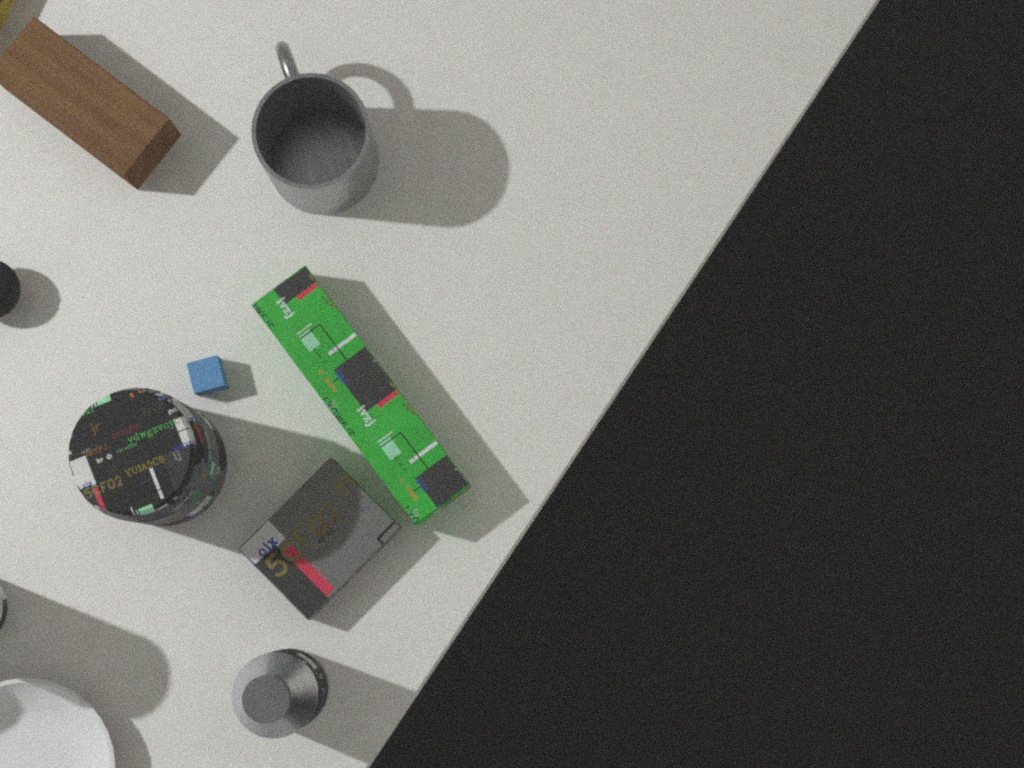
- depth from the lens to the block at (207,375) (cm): 129
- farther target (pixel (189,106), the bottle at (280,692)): pixel (189,106)
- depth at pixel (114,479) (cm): 118
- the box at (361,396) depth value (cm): 127
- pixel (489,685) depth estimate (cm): 214
